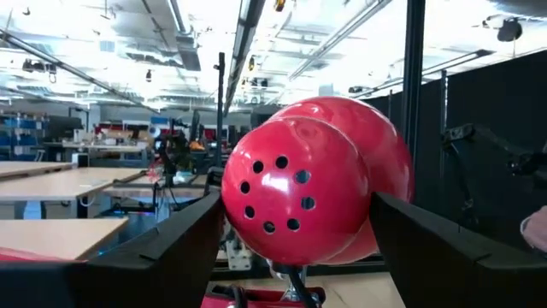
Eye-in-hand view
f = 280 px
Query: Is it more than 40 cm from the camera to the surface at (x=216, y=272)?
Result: Yes
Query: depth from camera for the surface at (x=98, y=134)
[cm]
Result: 360.5 cm
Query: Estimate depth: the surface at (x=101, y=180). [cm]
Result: 208.3 cm
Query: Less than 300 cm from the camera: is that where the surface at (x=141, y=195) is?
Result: Yes
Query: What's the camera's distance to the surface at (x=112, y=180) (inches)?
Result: 82.4 in
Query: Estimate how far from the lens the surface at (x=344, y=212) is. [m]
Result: 0.094 m
